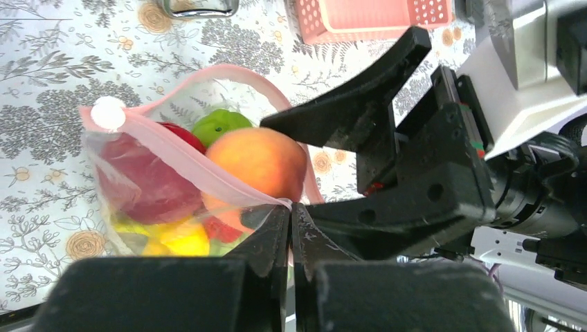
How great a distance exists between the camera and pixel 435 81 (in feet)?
0.543

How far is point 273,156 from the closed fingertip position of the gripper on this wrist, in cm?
4.2

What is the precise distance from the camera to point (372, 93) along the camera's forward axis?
18.6 centimetres

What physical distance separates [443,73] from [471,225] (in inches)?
3.49

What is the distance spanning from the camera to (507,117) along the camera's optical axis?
0.398ft

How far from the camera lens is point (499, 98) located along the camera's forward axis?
5.00 inches

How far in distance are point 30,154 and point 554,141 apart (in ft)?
1.592

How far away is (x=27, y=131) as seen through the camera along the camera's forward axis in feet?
1.089

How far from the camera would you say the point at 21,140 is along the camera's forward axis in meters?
0.330

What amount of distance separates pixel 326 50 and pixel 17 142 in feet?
1.471

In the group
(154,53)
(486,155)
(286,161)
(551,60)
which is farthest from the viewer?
(154,53)

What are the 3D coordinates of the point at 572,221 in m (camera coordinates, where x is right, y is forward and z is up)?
(0.162, 0.172, -0.031)

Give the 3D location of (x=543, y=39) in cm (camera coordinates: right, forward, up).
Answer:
(8.5, 10.0, 4.4)

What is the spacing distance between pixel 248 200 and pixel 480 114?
0.397ft

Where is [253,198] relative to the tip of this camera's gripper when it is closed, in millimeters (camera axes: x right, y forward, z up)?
(-20, 8, 3)

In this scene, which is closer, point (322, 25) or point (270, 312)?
point (270, 312)

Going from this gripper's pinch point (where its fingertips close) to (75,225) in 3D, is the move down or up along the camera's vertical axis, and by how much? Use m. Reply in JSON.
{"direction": "down", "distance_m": 0.050}

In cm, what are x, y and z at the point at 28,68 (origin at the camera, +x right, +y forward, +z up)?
(-29.9, 33.0, 11.3)

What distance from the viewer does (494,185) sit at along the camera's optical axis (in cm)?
15.8

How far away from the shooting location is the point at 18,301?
334 millimetres

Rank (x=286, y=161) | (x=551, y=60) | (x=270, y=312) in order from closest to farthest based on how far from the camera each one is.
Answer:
(x=270, y=312)
(x=551, y=60)
(x=286, y=161)

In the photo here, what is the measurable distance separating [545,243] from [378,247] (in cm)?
14.5

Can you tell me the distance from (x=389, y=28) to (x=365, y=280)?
531 mm

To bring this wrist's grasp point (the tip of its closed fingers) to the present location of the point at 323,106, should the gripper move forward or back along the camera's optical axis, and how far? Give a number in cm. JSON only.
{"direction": "forward", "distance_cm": 4.9}

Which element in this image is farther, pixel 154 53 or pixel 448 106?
pixel 154 53

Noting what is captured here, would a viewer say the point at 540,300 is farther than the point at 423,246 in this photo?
Yes

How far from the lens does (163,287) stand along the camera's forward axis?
3.1 centimetres
